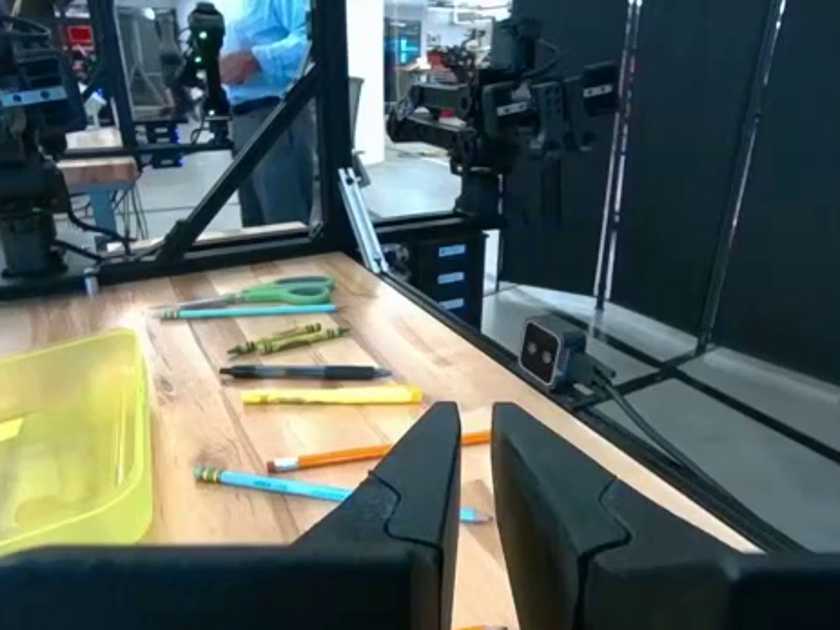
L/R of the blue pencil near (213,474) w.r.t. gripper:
left
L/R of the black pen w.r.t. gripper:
left
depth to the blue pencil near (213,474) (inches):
14.6
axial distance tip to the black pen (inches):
13.9
